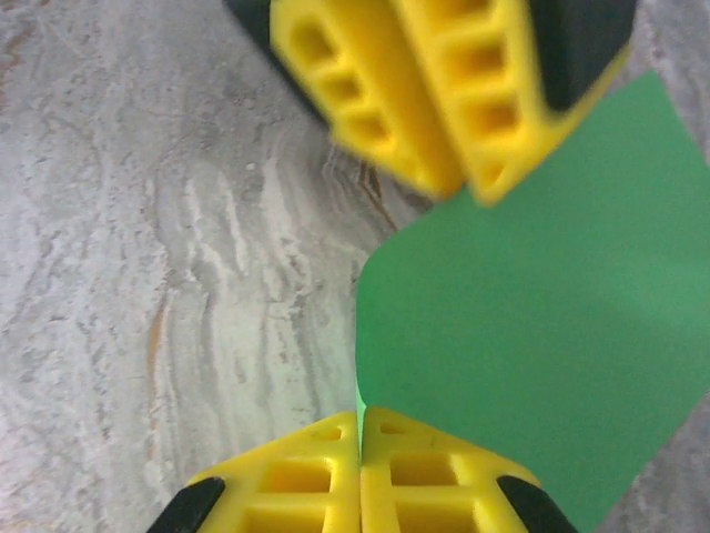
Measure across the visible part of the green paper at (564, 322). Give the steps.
Actual size: about 9.1 cm
Edges: (491, 208), (651, 457)
Size in pixels = sqrt((651 - 491)^2 + (457 - 208)^2) = 296 px
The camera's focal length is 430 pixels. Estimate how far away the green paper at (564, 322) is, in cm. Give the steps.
Depth = focal length * actual size / size in pixels = 430 * 9.1 / 296 = 13.2 cm
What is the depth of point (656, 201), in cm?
15.9
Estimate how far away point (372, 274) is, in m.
0.132
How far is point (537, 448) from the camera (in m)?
0.119
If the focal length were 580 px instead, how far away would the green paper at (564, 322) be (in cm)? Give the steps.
Depth = focal length * actual size / size in pixels = 580 * 9.1 / 296 = 17.8 cm
